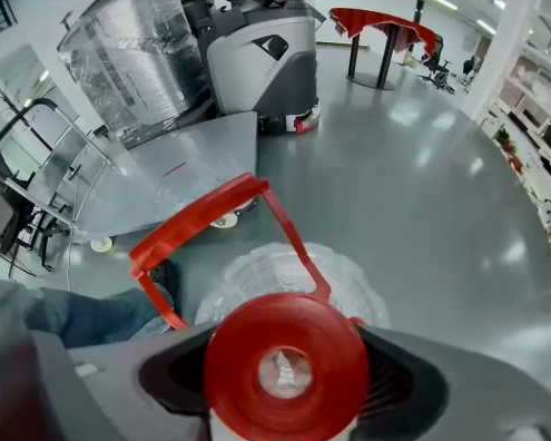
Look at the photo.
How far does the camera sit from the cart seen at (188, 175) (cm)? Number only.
64.1

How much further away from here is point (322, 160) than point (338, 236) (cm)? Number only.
22.6

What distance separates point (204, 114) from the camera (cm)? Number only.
97.3

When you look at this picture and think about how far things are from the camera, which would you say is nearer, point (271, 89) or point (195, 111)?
point (271, 89)

